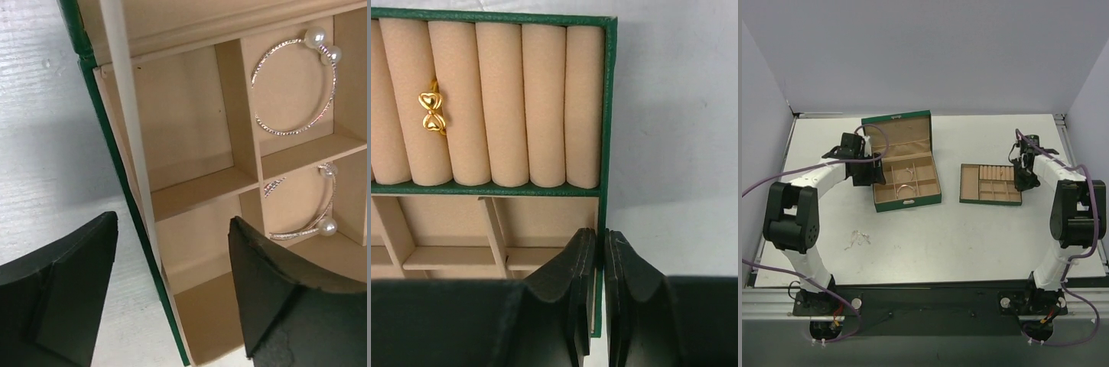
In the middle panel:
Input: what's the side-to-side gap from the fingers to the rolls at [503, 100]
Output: 3.5 centimeters to the left
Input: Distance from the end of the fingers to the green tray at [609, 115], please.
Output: 5.5 centimeters
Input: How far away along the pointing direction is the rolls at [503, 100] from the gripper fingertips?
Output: 1.7 centimeters
